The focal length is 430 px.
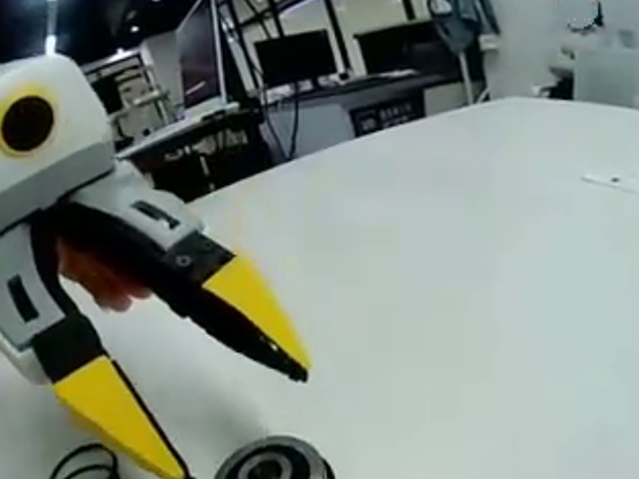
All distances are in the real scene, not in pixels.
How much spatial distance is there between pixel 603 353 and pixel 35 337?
0.242m

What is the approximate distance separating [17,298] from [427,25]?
11.074 feet

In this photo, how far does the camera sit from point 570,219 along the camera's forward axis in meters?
0.312

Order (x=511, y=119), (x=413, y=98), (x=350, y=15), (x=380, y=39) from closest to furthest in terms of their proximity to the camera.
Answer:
(x=511, y=119) < (x=413, y=98) < (x=380, y=39) < (x=350, y=15)

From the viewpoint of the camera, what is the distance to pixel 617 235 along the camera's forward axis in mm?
275

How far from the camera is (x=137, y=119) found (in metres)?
4.213

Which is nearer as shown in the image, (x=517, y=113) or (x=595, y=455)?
(x=595, y=455)

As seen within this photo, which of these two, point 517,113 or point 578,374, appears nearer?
point 578,374

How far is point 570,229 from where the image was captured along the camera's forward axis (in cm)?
29.7

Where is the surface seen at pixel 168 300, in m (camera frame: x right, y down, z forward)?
(-0.060, 0.023, 0.164)

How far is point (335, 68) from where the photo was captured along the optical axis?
2.917m

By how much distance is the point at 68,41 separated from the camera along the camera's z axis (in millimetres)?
4207

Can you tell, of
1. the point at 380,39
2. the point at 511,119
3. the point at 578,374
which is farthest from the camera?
the point at 380,39

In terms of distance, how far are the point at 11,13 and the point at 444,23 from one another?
381.5cm

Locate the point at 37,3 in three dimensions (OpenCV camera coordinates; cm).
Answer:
(-254.3, -254.5, 315.5)

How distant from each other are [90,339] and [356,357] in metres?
0.134

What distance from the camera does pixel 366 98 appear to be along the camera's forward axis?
217.9cm

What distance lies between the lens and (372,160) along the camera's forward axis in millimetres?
609

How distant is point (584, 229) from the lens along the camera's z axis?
11.54 inches

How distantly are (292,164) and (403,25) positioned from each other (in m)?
2.968

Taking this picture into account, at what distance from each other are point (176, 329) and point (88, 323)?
16.4cm

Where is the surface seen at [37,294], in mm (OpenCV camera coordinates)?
(-101, 16, 132)

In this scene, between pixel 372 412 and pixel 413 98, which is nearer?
pixel 372 412
